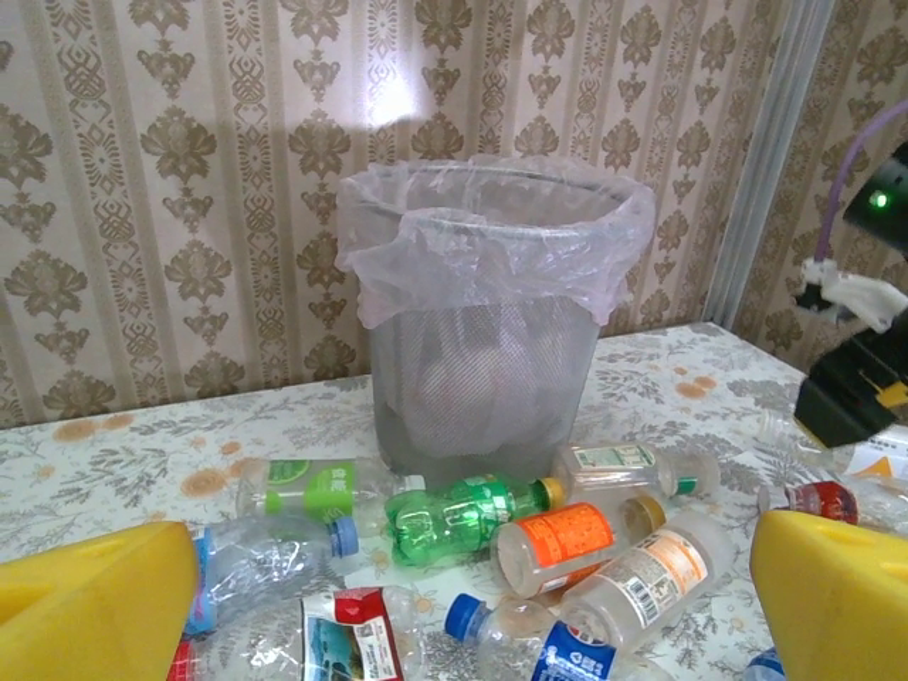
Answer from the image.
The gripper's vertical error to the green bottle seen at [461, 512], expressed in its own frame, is 26 centimeters down.
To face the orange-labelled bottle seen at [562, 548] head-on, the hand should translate 8 centimeters right and 26 centimeters down.
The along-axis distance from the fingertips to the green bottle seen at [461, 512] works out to 28 centimeters.
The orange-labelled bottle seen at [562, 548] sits 43 centimeters from the camera.
